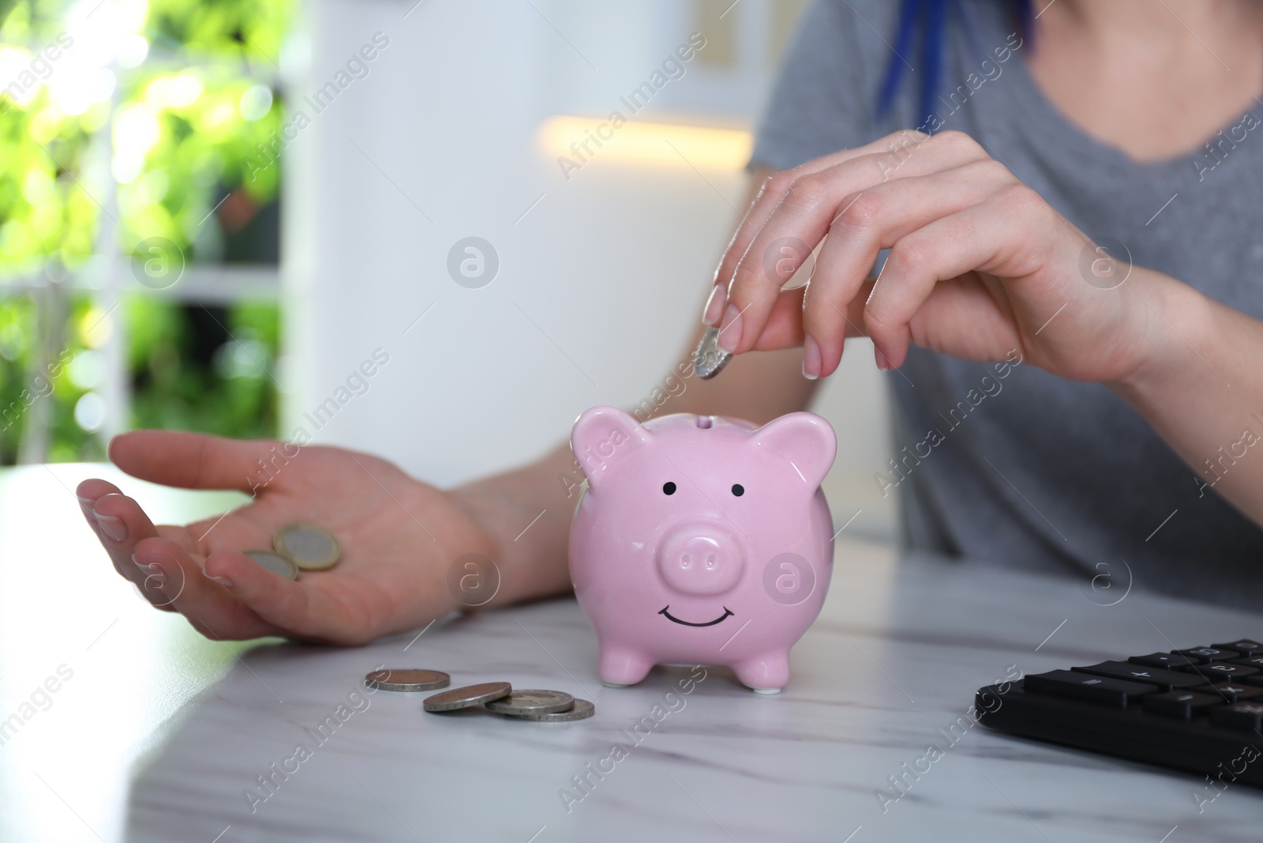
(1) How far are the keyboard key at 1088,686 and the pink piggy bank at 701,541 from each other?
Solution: 12.6 centimetres
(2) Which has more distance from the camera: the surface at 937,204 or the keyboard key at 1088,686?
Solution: The surface at 937,204
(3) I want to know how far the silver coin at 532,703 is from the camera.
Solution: 53.1 centimetres
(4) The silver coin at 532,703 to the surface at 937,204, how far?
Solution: 22.6 centimetres
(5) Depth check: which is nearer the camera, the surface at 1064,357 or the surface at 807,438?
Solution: The surface at 807,438
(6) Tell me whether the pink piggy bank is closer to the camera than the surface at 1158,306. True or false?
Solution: True
